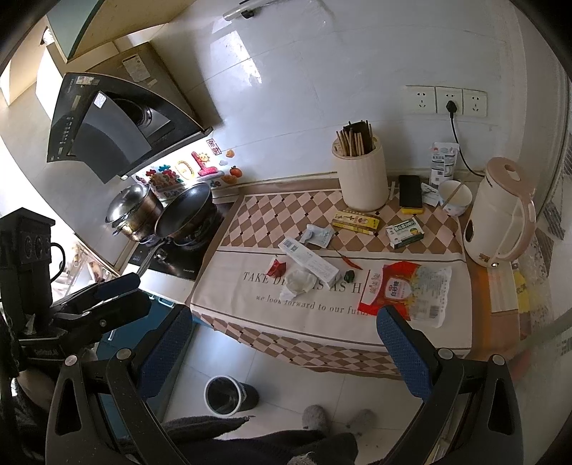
**Question:** Is the camera more than 100 centimeters away from the surface at x=153, y=123? True or false?
**Answer:** false

**Question:** Which is at a greater distance from the camera, the surface at x=371, y=418 or the surface at x=375, y=211? Reply in plain English.
**Answer:** I'd go with the surface at x=371, y=418.

**Question:** What's the distance to the surface at x=376, y=72 from the camera position? A rough figure will do. Reply in plain English.
**Answer:** Depth: 43 centimeters.

**Question:** I'm checking: the surface at x=376, y=194 further than 30 centimeters from the camera? True or false?
**Answer:** true

**Question:** What's the z-distance of the surface at x=446, y=146 from the camera? A rough figure will do. Reply in plain English.
**Answer:** Its depth is about 48 centimeters.

**Question:** From the viewpoint of this shot, is the surface at x=228, y=323 under 30 centimeters away? True or false?
**Answer:** false

